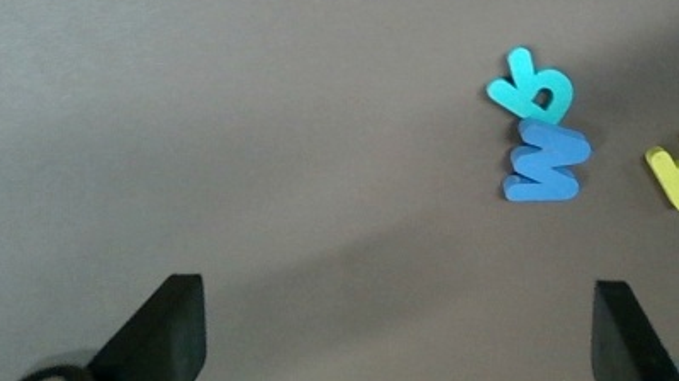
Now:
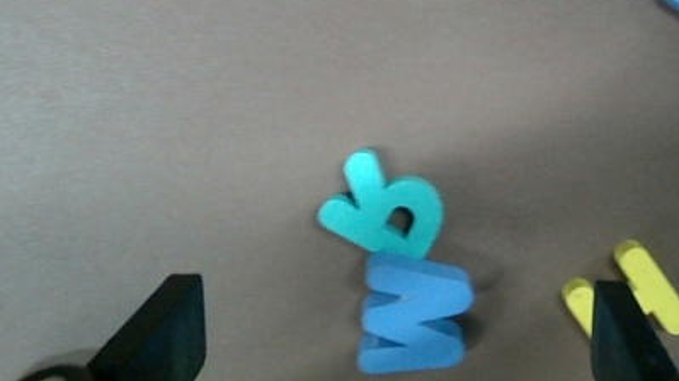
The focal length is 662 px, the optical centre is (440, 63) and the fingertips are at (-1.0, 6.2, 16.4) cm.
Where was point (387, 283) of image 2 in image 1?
[533, 138]
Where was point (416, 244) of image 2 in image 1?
[552, 114]
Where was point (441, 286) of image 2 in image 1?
[569, 143]
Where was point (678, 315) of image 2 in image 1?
out of view
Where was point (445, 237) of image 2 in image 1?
[572, 111]
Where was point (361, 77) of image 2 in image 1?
out of view
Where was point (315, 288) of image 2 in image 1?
[480, 140]
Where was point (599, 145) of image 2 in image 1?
out of view
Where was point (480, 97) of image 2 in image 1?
[604, 15]
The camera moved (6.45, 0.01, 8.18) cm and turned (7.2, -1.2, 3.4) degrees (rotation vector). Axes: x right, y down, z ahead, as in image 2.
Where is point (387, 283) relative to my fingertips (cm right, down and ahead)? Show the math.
Match in image 1: (533, 138)
Lens distortion: small
Without the rotation = (533, 138) rotated by (-7.2, 1.2, -3.4) degrees = (556, 218)
Shift in x = 556 - 387 = 169 px
Pixels from centre = 556 - 440 = 116 px
Depth = (focal length · move right - pixels from centre · move ahead) / shift = (662 · 6.45 - 116 · 8.18) / 169 = (4269.9 - 948.88) / 169 = 3321.02 / 169 = 19.7 cm
Right of the camera = (x - centre x) · depth / focal length = (387 - 440) · 19.7 / 662 = -1.6 cm
Down from the camera = (y - centre y) · depth / focal length = (283 - 63) · 19.7 / 662 = 6.5 cm
From the fingertips = (right, down, depth) - fingertips = (-1.6, 6.5, 19.7) - (-1.0, 6.2, 16.4) = (-0.6, 0.3, 3.3) cm
Between the fingers? no
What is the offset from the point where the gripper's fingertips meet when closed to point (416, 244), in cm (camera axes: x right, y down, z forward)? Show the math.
Match in image 1: (552, 114)
Lens distortion: small
Without the rotation = (552, 114) rotated by (-7.2, 1.2, -3.4) degrees = (574, 192)
Shift in x = 574 - 416 = 158 px
Pixels from centre = 574 - 440 = 134 px
Depth = (focal length · move right - pixels from centre · move ahead) / shift = (662 · 6.45 - 134 · 8.18) / 158 = (4269.9 - 1096.12) / 158 = 3173.78 / 158 = 20.1 cm
Right of the camera = (x - centre x) · depth / focal length = (416 - 440) · 20.1 / 662 = -0.7 cm
Down from the camera = (y - centre y) · depth / focal length = (244 - 63) · 20.1 / 662 = 5.5 cm
From the fingertips = (right, down, depth) - fingertips = (-0.7, 5.5, 20.1) - (-1.0, 6.2, 16.4) = (0.3, -0.7, 3.7) cm
Between the fingers? no
